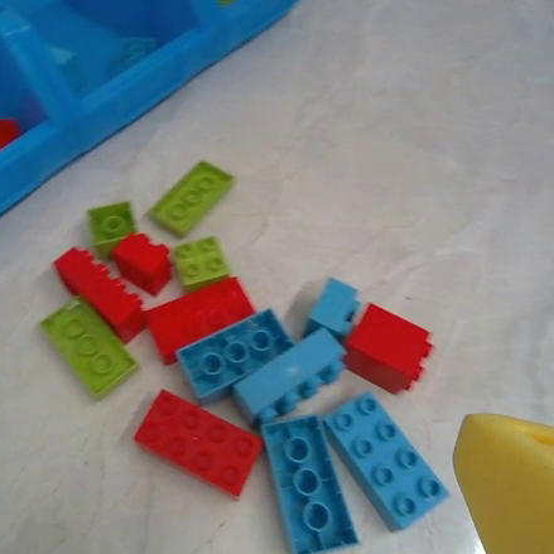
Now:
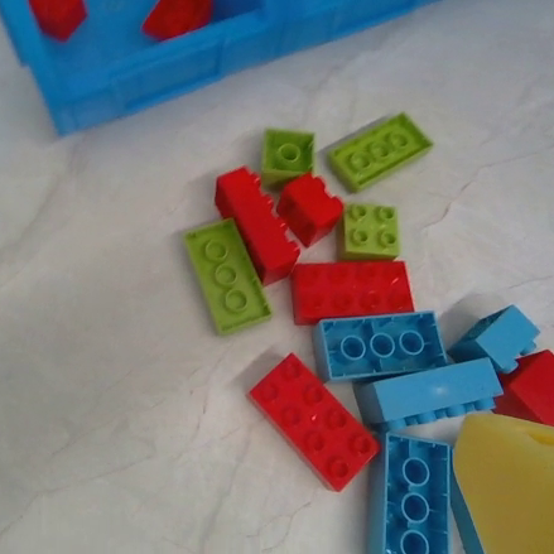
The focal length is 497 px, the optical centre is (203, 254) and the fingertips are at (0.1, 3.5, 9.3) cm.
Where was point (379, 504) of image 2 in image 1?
[277, 493]
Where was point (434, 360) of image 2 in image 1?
[284, 347]
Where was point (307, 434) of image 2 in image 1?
[196, 457]
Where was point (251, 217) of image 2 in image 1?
[91, 286]
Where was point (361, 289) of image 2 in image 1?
[205, 312]
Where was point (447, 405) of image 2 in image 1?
[303, 380]
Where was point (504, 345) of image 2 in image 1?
[332, 311]
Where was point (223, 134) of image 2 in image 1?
[59, 228]
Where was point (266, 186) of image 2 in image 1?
[102, 257]
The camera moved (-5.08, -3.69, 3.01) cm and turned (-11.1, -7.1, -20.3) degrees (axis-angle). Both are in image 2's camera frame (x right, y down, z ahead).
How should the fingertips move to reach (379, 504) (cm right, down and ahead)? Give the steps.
Same point in image 1: (277, 493)
Lens distortion: small
Without the rotation = (277, 493) rotated by (11.1, 7.1, 20.3) degrees = (265, 408)
Shift in x = 265 - 379 = -114 px
Pixels from centre = 265 - 203 = 62 px
Depth = (focal length · move right - pixels from centre · move ahead) / shift = (497 · (-5.08) - 62 · 3.01) / (-114) = (-2524.76 - 186.62) / (-114) = -2711.38 / (-114) = 23.8 cm
Right of the camera = (x - centre x) · depth / focal length = (379 - 203) · 23.8 / 497 = 8.4 cm
Down from the camera = (y - centre y) · depth / focal length = (504 - 254) · 23.8 / 497 = 12.0 cm
From the fingertips = (right, down, depth) - fingertips = (8.4, 12.0, 23.8) - (0.1, 3.5, 9.3) = (8.3, 8.5, 14.5) cm
Would closing now pinch that exact spot? no
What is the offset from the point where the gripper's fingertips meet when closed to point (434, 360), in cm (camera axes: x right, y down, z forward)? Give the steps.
Same point in image 1: (284, 347)
Lens distortion: small
Without the rotation = (284, 347) rotated by (11.1, 7.1, 20.3) degrees = (324, 286)
Shift in x = 324 - 434 = -110 px
Pixels from centre = 324 - 203 = 121 px
Depth = (focal length · move right - pixels from centre · move ahead) / shift = (497 · (-5.08) - 121 · 3.01) / (-110) = (-2524.76 - 364.21) / (-110) = -2888.97 / (-110) = 26.3 cm
Right of the camera = (x - centre x) · depth / focal length = (434 - 203) · 26.3 / 497 = 12.2 cm
Down from the camera = (y - centre y) · depth / focal length = (360 - 254) · 26.3 / 497 = 5.6 cm
From the fingertips = (right, down, depth) - fingertips = (12.2, 5.6, 26.3) - (0.1, 3.5, 9.3) = (12.1, 2.1, 17.0) cm
Would closing now pinch that exact spot? no
